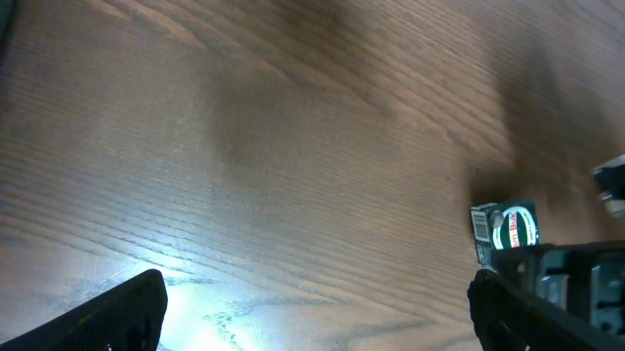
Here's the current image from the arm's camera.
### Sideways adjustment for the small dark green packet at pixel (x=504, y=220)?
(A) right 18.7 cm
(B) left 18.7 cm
A

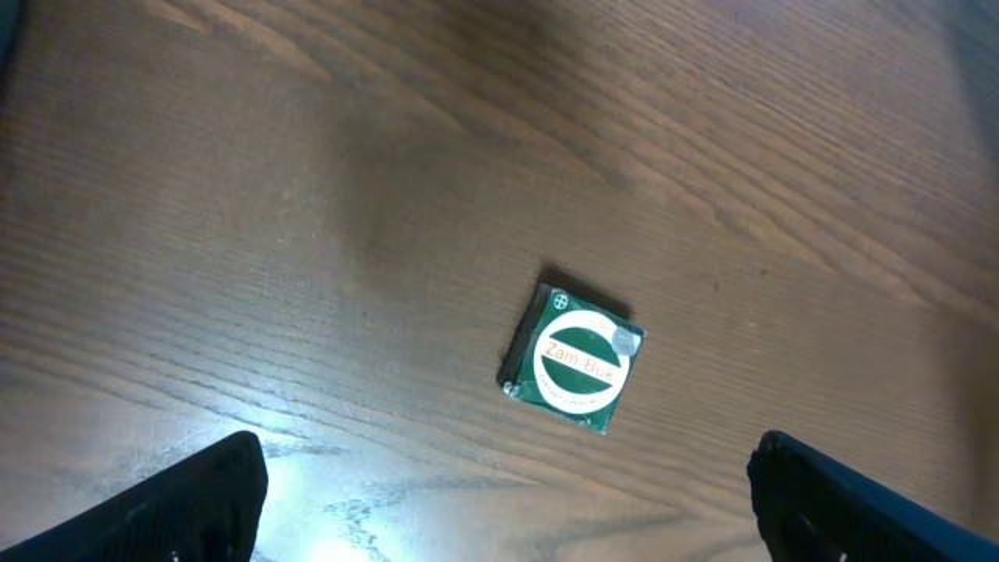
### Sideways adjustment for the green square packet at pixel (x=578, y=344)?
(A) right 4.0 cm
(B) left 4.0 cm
A

